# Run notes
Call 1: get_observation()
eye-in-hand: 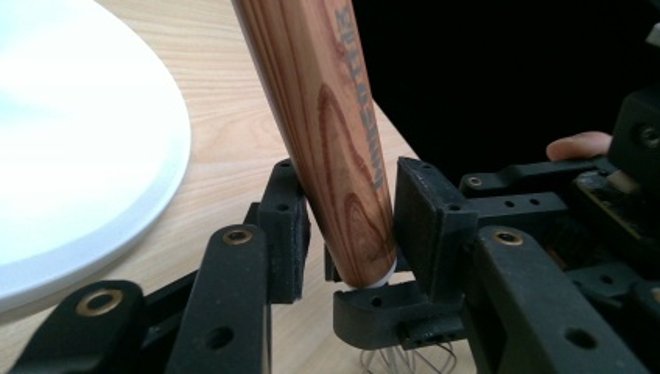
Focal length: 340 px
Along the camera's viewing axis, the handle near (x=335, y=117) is 7.7 cm out.
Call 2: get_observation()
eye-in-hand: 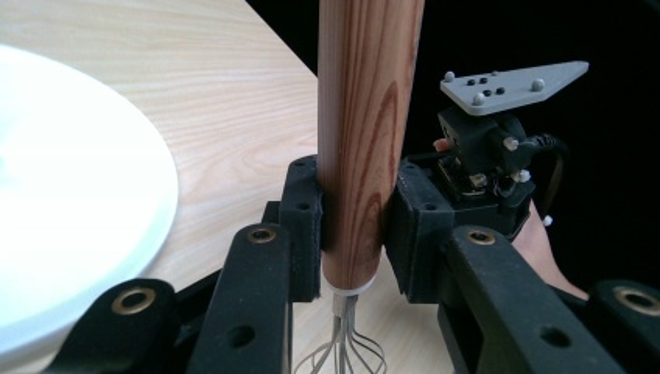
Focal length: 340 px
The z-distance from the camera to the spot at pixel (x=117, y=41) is 31.4 cm.
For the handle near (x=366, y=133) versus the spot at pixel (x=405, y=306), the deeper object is the spot at pixel (x=405, y=306).
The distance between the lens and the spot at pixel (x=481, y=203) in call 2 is 20.4 cm.
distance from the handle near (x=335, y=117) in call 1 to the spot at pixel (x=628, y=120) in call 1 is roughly 10.0 cm
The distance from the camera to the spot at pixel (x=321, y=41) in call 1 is 7.0 cm.
